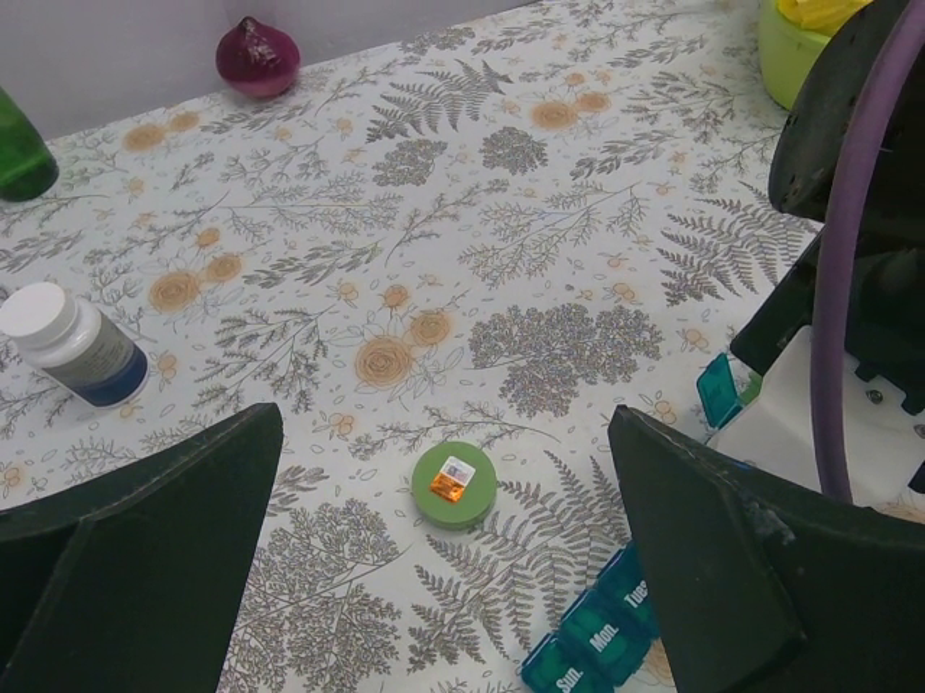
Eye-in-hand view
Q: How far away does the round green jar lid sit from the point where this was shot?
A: Around 0.318 m.
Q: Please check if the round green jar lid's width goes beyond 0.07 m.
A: no
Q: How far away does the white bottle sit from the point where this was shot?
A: Around 0.326 m.
